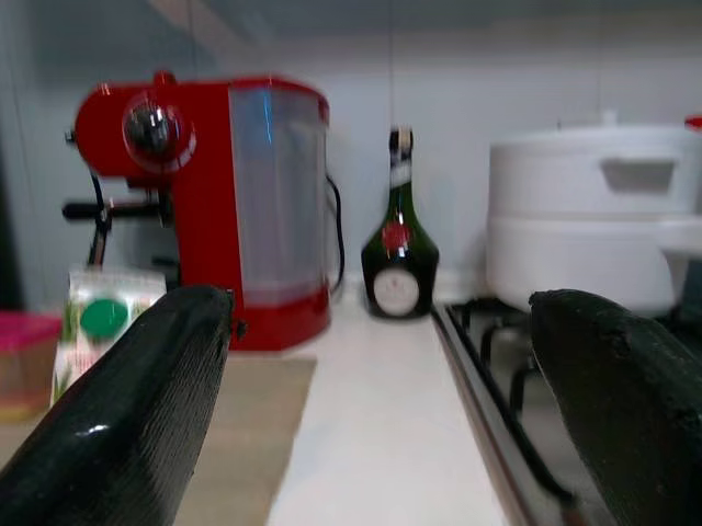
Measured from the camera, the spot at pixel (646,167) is 377 mm away.
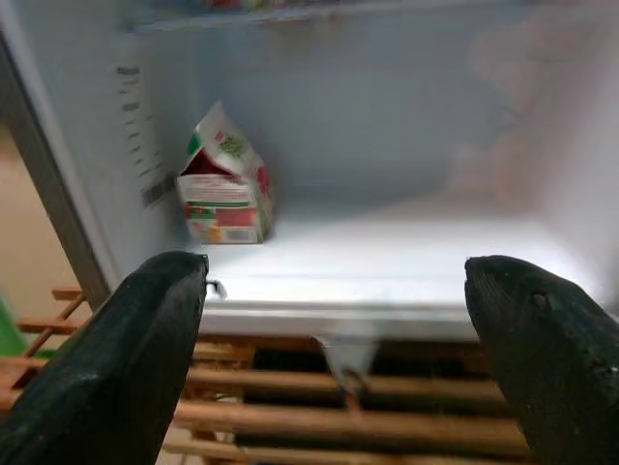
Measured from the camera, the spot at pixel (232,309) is 316 mm away.
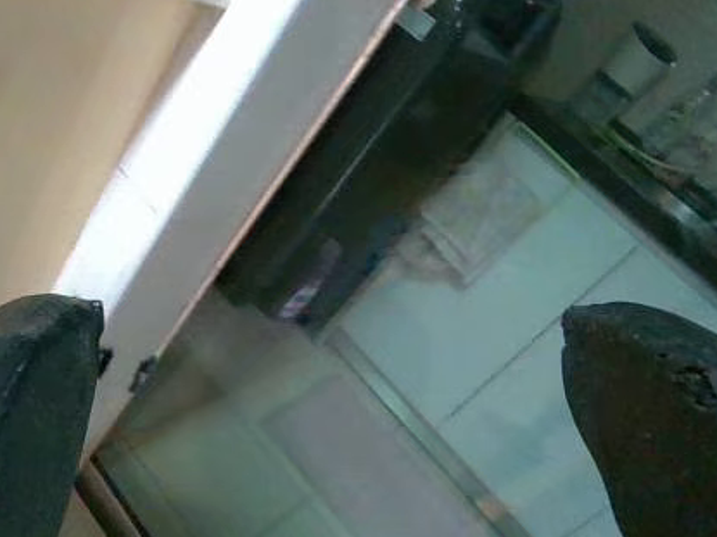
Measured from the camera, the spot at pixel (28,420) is 69 mm away.
